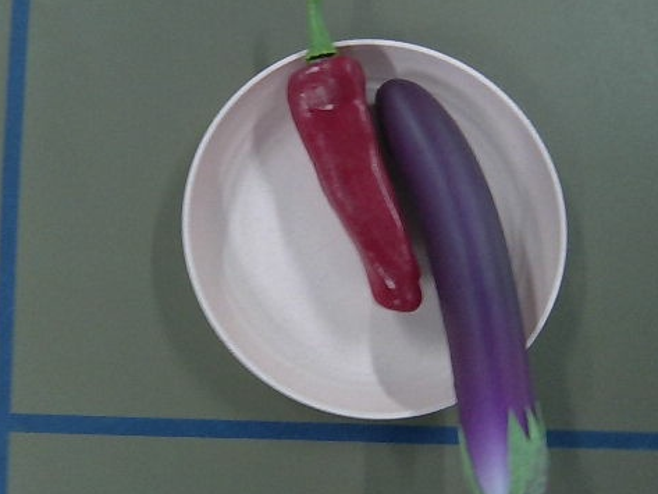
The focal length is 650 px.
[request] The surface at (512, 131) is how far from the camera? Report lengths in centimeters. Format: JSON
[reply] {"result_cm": 35.8}
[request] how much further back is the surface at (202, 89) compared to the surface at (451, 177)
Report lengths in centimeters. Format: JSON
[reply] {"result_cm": 5.5}
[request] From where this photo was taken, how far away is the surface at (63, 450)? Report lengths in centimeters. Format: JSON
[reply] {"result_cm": 35.0}
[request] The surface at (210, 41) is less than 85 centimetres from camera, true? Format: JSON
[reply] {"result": true}
